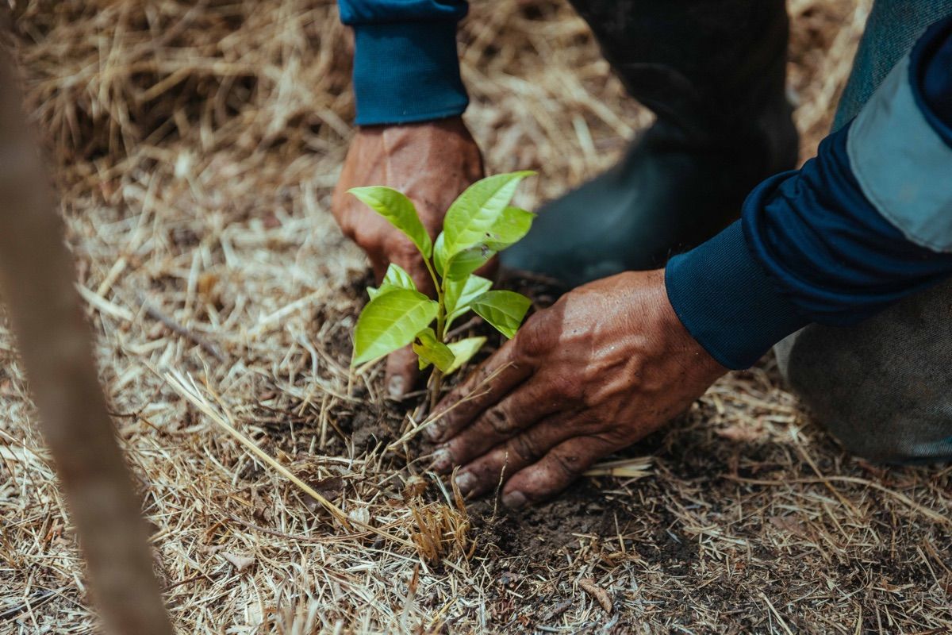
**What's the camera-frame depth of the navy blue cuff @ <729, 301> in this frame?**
Approximately 66.2 cm.

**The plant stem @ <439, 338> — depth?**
Approximately 70.0 cm.

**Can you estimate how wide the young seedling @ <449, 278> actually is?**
Approximately 13.8 cm.

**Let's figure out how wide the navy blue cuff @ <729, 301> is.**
Approximately 7.9 cm.

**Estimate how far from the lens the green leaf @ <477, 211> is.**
Approximately 67.3 cm.

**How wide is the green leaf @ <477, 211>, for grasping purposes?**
Approximately 2.9 cm.

